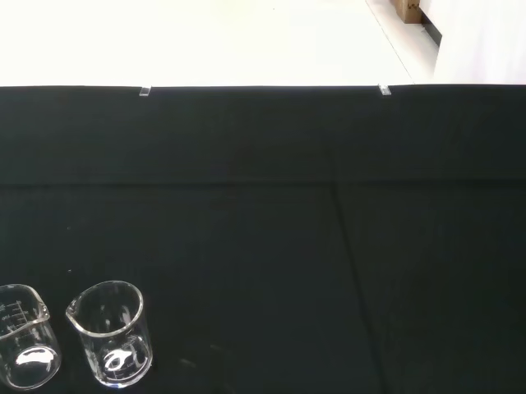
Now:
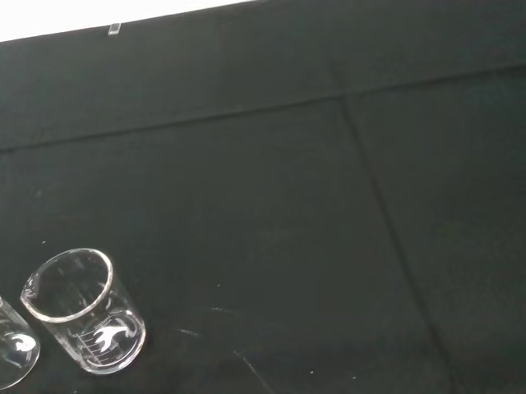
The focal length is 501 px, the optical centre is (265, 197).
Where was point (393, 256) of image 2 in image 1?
[360, 322]
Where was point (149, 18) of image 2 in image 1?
[175, 88]
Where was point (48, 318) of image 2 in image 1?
[88, 333]
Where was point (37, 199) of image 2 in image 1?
[66, 231]
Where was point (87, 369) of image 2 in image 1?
[100, 381]
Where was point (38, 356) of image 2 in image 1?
[58, 367]
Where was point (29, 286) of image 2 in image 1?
[72, 305]
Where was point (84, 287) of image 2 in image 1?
[115, 312]
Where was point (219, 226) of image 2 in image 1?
[221, 277]
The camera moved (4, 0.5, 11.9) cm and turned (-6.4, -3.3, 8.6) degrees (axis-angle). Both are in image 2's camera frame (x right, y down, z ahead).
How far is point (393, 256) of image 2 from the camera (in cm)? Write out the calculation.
Match in image 1: (360, 322)
Lens distortion: small
Without the rotation = (360, 322) rotated by (6.4, 3.3, -8.6) degrees = (401, 248)
Disparity in x = 401 - 393 = 8 px, too small to triangulate
Estimated depth ≈ 48.7 cm
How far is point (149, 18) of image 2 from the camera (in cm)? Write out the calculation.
Match in image 1: (175, 88)
Lens distortion: small
Without the rotation = (175, 88) rotated by (6.4, 3.3, -8.6) degrees = (182, 42)
Disparity in x = 182 - 149 = 33 px
Pixels from centre = 182 - 265 = -83 px
Depth = (focal length × move right - pixels from centre × move ahead) / disparity = (501 × 4 - (-83) × 11.9) / 33 = (2004 - (-987.7)) / 33 = 2991.7 / 33 = 90.7 cm
